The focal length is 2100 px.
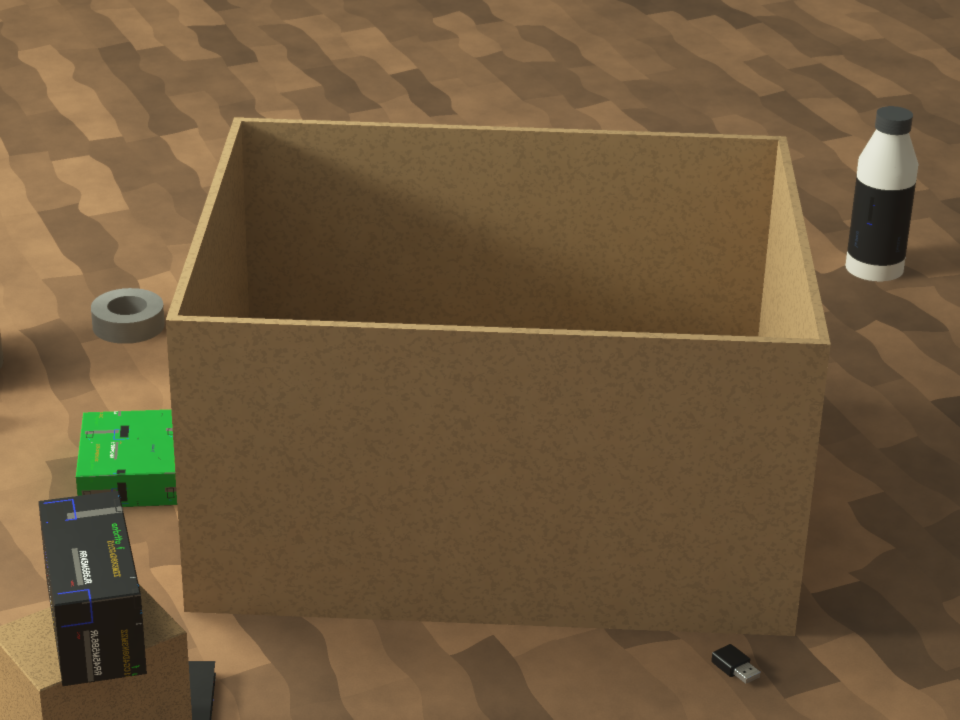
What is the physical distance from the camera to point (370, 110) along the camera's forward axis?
2.082 metres

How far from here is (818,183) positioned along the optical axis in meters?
1.959

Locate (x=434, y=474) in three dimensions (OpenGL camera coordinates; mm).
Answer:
(-29, -72, -1316)

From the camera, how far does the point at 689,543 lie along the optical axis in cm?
133.6

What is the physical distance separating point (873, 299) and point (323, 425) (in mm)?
639

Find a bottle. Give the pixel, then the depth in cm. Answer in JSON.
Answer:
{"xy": [883, 199], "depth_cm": 175.6}

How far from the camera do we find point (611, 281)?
1.575m

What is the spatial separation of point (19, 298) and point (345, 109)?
468 mm

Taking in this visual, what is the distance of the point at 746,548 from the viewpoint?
1336 mm

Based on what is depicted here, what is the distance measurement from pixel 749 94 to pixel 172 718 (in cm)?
113.5

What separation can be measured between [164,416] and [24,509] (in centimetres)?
12.4

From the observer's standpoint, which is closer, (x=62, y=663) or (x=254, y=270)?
(x=62, y=663)

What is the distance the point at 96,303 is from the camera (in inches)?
66.69

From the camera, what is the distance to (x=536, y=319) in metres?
1.594

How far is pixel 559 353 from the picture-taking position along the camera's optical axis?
1.268 metres

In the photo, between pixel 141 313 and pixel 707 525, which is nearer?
pixel 707 525

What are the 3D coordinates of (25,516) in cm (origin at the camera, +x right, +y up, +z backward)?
(-31.8, -10.9, -146.8)

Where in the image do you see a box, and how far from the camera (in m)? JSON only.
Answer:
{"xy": [92, 588], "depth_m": 1.128}

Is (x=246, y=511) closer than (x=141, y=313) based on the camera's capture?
Yes
